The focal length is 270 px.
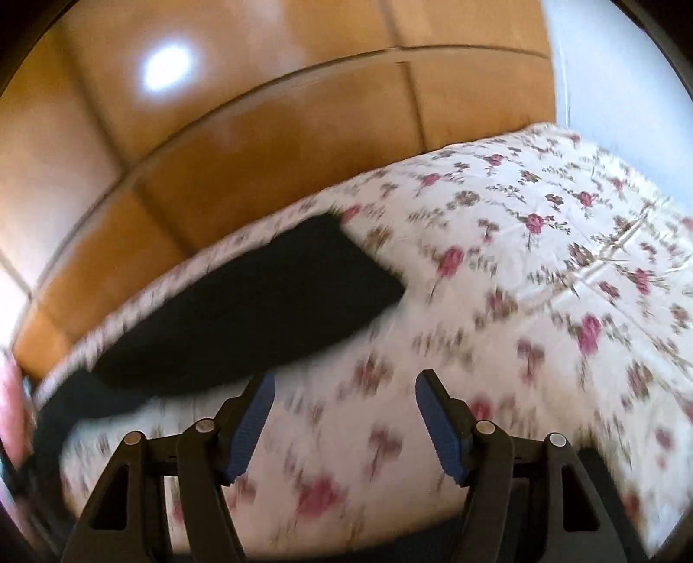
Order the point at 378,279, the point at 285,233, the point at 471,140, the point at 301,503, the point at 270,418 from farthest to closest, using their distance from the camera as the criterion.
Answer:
the point at 471,140 > the point at 285,233 > the point at 378,279 > the point at 270,418 > the point at 301,503

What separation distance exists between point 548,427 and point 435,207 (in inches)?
7.81

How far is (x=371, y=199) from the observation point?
26.1cm

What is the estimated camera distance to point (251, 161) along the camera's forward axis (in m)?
0.311

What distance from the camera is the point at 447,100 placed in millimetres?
312

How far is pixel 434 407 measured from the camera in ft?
0.284

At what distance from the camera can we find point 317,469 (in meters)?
0.122

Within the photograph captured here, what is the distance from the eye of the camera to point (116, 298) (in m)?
0.338

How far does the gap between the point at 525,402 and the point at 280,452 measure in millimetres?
139

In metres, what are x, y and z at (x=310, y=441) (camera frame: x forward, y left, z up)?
(0.133, 0.019, -0.080)

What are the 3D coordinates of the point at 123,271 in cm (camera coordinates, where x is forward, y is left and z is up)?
(31.7, 35.6, 4.4)

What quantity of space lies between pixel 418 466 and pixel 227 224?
0.378m

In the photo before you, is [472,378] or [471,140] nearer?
[472,378]

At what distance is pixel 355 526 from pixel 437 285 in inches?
6.11

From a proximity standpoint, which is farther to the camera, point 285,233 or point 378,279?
point 285,233

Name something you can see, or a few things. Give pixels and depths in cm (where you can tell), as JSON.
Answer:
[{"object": "pale wall", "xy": [607, 65]}, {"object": "bare floral sheet", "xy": [542, 260], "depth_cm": 15.5}, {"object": "pants", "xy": [260, 303], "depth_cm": 20.7}]

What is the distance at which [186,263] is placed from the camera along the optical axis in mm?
308

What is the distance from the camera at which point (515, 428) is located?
10.3cm
